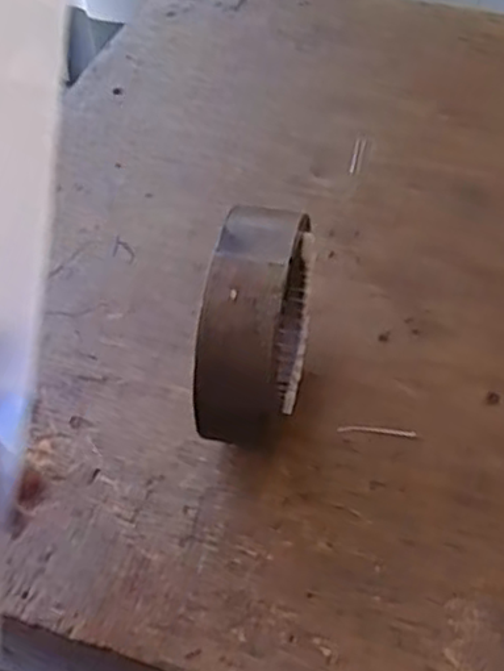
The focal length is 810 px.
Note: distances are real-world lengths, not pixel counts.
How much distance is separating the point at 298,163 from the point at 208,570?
32.8 cm

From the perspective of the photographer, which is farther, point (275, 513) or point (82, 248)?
point (82, 248)

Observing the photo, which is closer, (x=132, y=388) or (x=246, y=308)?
(x=246, y=308)

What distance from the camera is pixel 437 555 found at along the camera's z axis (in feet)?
1.342

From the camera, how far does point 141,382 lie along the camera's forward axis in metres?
0.482

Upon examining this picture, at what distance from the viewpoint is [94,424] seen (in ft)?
1.515

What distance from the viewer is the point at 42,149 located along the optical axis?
33.4cm

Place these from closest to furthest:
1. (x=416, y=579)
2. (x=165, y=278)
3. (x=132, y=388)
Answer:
(x=416, y=579) < (x=132, y=388) < (x=165, y=278)

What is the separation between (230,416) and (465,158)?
1.112 feet

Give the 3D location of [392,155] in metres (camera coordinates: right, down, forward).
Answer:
(0.108, -0.138, 0.616)

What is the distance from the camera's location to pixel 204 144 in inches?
24.82

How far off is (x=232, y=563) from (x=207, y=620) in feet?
0.100

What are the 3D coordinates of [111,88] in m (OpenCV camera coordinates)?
(-0.119, -0.209, 0.680)

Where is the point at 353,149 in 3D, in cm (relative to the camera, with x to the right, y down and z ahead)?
(7.8, -14.3, 62.0)

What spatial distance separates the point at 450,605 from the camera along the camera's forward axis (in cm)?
39.3

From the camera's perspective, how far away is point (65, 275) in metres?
0.540

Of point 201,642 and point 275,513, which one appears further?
point 275,513

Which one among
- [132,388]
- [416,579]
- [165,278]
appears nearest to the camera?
[416,579]

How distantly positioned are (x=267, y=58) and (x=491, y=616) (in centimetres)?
50.2

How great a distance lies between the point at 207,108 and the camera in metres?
0.662

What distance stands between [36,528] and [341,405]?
181mm

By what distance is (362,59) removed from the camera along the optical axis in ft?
2.297

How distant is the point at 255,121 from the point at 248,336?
1.087ft
